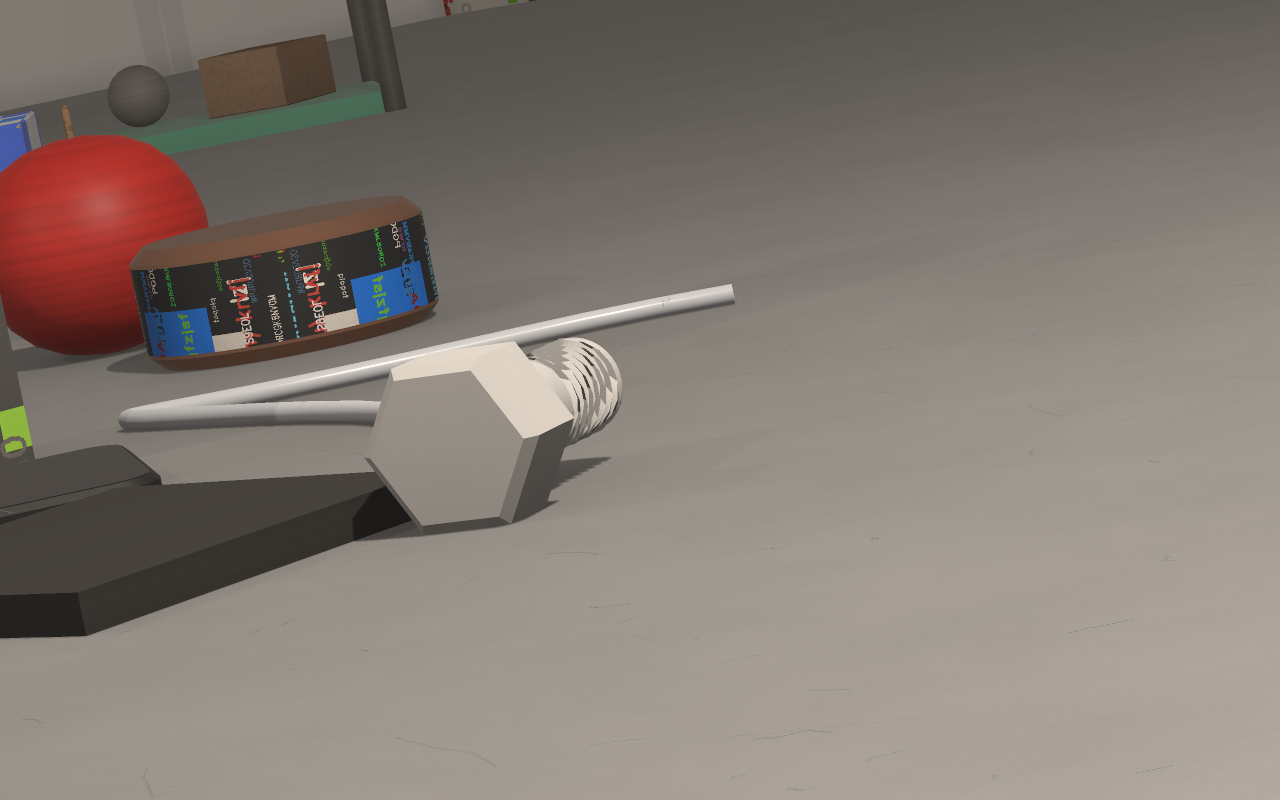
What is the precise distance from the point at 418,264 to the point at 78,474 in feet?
0.907

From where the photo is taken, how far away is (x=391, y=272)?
3.535 ft

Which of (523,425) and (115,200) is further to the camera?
(115,200)

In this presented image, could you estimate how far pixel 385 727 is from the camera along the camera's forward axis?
1.768 feet

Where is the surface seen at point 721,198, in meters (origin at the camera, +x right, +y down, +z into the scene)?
(0.028, -0.069, 1.325)

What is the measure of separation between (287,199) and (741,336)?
88.3 cm

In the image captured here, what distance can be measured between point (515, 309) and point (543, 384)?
375 mm

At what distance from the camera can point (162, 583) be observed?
0.678 meters

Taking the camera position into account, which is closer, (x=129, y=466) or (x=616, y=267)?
(x=129, y=466)

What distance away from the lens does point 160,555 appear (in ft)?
2.256

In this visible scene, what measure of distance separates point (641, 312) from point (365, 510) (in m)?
0.279

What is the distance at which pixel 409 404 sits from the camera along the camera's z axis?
2.295 ft

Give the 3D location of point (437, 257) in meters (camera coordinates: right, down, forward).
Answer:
(-0.069, -0.048, 1.303)

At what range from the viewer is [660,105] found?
1970 millimetres

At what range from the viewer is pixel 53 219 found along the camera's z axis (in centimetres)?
114.6

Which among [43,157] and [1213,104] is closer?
[43,157]

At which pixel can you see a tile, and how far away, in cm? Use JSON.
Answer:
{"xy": [173, 545], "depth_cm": 69.7}

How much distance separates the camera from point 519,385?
0.699 metres
